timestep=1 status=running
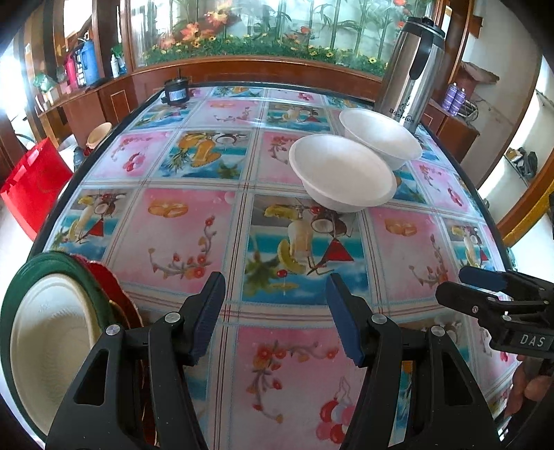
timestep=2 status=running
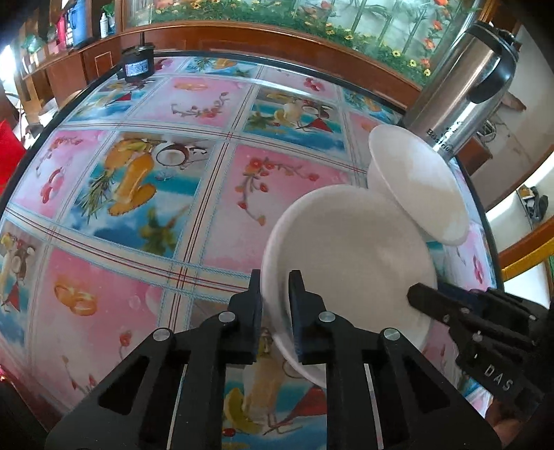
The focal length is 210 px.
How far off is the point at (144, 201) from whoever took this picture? 15.3 centimetres
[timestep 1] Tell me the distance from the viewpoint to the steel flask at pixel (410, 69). 27.0 centimetres
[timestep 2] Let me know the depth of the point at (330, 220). 14.0 centimetres
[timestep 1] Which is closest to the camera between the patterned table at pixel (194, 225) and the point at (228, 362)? the point at (228, 362)
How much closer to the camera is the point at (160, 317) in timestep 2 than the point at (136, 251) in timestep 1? 7.3 centimetres
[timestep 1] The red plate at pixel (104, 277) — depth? 12.8 centimetres
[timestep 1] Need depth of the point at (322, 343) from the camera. 15.9 centimetres
